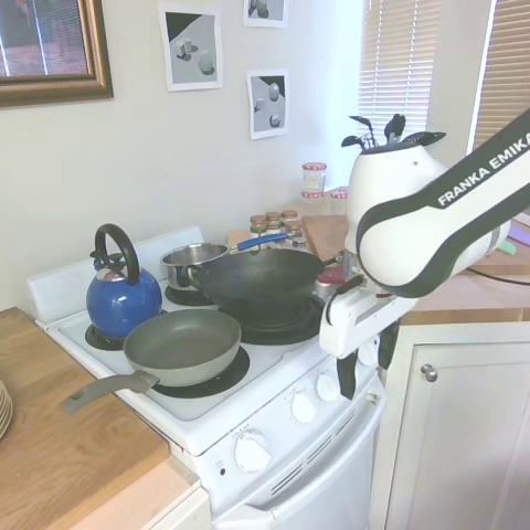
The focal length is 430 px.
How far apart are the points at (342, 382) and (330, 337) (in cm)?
12.0
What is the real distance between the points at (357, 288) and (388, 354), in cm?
17.0
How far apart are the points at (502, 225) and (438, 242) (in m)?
0.12
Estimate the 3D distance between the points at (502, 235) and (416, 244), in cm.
13.5
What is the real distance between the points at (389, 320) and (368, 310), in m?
0.06
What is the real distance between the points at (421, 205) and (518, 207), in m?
0.07
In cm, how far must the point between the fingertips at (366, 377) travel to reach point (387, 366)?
4.2
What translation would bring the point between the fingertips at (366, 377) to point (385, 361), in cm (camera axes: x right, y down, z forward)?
3.5, -2.1, 1.1
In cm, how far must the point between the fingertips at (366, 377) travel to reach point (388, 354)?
4.9
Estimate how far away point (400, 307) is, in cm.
62.2
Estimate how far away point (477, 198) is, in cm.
35.6
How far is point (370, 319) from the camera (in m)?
0.58
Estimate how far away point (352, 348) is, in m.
0.59
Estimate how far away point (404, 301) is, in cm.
62.6
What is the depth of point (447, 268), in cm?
39.4
